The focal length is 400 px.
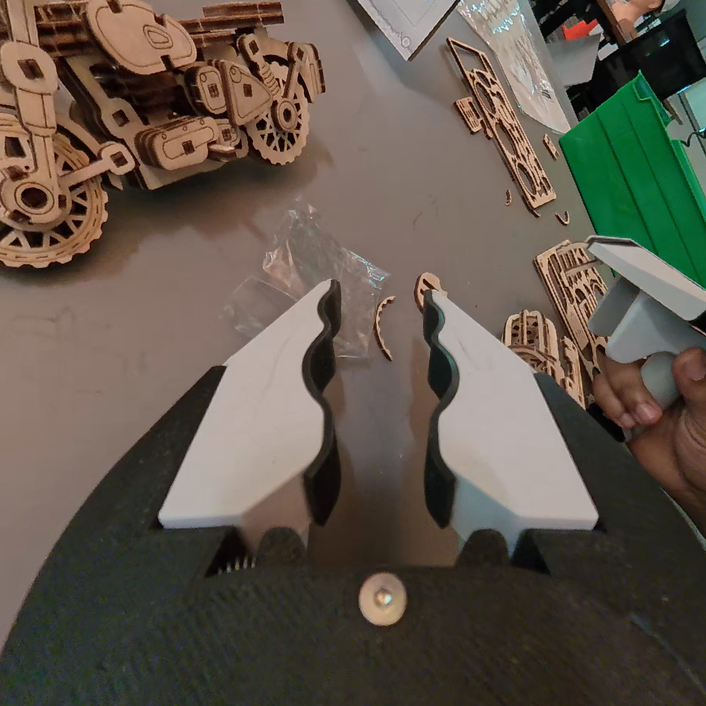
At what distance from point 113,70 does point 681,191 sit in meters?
0.51

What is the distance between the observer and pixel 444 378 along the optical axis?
0.10 meters

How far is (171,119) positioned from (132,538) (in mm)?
110

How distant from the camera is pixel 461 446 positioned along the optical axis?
0.07m

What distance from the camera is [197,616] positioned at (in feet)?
0.17

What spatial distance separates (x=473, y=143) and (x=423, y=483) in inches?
10.68

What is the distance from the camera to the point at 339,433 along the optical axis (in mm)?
154

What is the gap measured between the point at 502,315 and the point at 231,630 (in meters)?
0.24

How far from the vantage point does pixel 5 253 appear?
3.91 inches

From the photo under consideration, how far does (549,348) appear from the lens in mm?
203

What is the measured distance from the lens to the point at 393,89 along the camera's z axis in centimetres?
24.8

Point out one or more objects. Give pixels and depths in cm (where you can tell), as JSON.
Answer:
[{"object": "green bin", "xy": [635, 186], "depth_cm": 41.3}, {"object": "wooden motorcycle model", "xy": [95, 99], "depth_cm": 10.1}, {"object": "crumpled clear plastic bag", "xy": [310, 263]}, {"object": "grey table", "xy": [43, 366], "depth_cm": 10.7}]

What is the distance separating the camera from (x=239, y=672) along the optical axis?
4.8cm

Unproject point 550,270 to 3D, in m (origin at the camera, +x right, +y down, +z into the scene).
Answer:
(0.175, -0.073, 0.324)

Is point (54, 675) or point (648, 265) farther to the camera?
point (648, 265)

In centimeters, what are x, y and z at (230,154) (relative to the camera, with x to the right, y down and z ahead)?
(-3.4, -5.9, 11.7)
